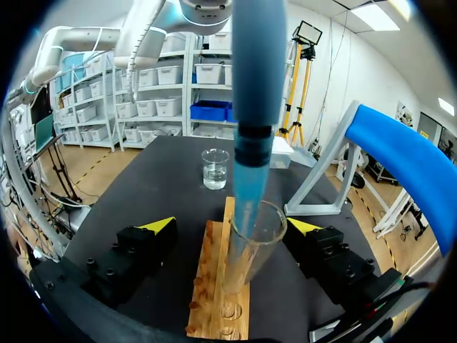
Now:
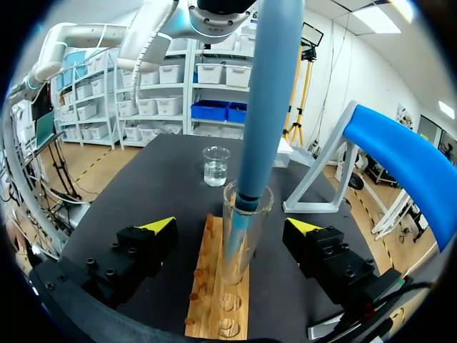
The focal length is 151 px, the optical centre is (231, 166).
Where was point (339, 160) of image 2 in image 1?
[340, 158]
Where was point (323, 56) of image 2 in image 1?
[322, 55]
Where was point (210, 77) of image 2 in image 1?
[209, 77]
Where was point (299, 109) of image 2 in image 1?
[299, 108]
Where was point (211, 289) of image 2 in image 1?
[211, 296]
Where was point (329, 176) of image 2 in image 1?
[330, 175]
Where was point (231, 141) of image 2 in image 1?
[231, 142]
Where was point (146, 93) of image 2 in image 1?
[145, 95]
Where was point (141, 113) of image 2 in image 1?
[140, 115]
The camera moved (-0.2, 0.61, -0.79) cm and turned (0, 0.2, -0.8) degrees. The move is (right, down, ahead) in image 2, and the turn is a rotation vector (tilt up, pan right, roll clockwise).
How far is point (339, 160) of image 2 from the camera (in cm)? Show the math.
Same point in image 1: (340, 158)
Lens distortion: too large to triangulate
Estimated depth ≈ 222.8 cm
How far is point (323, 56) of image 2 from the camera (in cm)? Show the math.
Same point in image 1: (322, 55)
Lens distortion: too large to triangulate
Estimated depth ≈ 155.8 cm
